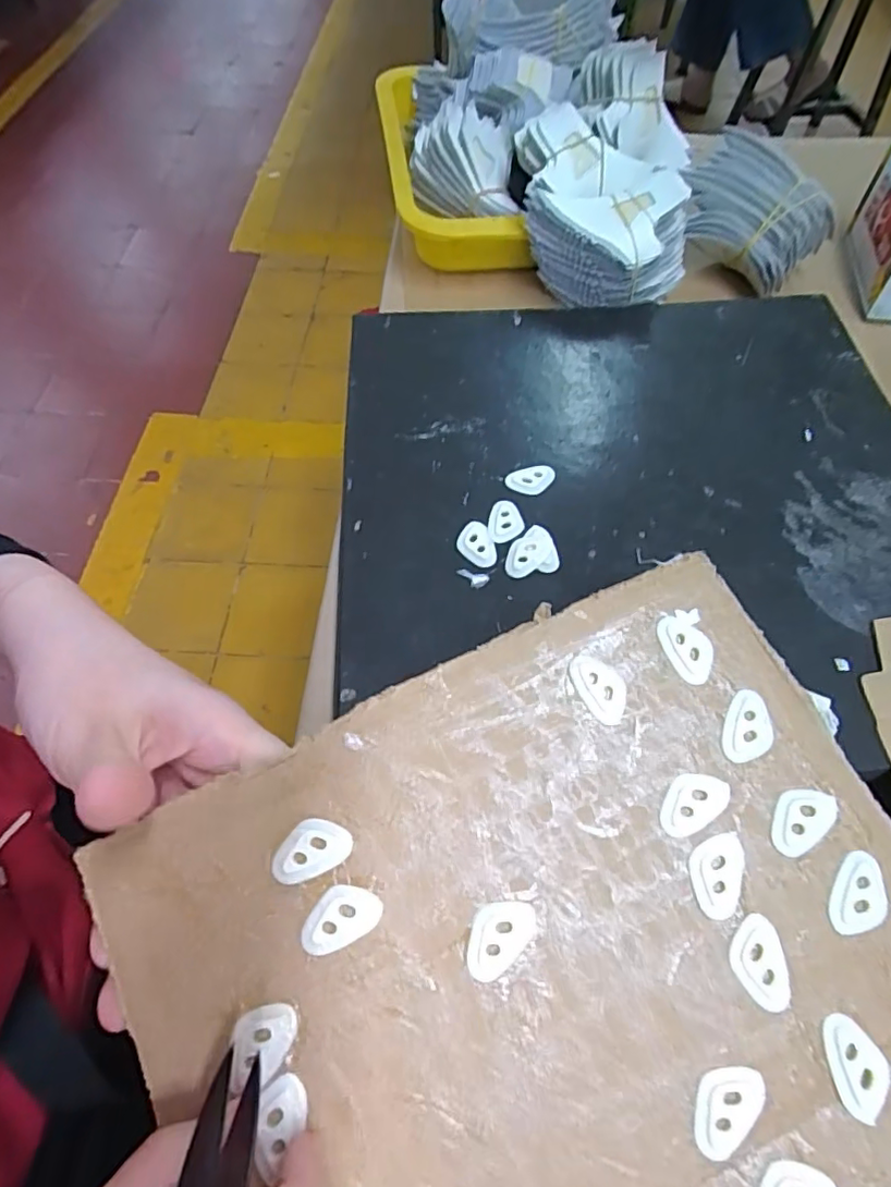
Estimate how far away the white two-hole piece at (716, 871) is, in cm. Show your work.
Edge pixels: (712, 836), (725, 921)
Real span: about 2.8 cm
Apparent span = sqrt((725 - 712)^2 + (921 - 836)^2) = 86 px
Focal length: about 620 px
Distance from the camera = focal length * real span / apparent span = 620 * 2.8 / 86 = 20.2 cm
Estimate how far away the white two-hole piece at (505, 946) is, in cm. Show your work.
Edge pixels: (531, 904), (470, 976)
Real span: about 3.0 cm
Apparent span = sqrt((531 - 470)^2 + (976 - 904)^2) = 94 px
Distance from the camera = focal length * real span / apparent span = 620 * 3.0 / 94 = 19.8 cm
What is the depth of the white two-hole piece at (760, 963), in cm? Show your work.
Edge pixels: (749, 914), (776, 1013)
Real span: about 3.2 cm
Apparent span = sqrt((776 - 749)^2 + (1013 - 914)^2) = 103 px
Distance from the camera = focal length * real span / apparent span = 620 * 3.2 / 103 = 19.3 cm
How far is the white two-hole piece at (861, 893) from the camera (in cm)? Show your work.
Edge pixels: (858, 850), (858, 935)
Real span: about 2.7 cm
Apparent span = 935 - 850 = 85 px
Distance from the camera = focal length * real span / apparent span = 620 * 2.7 / 85 = 19.7 cm
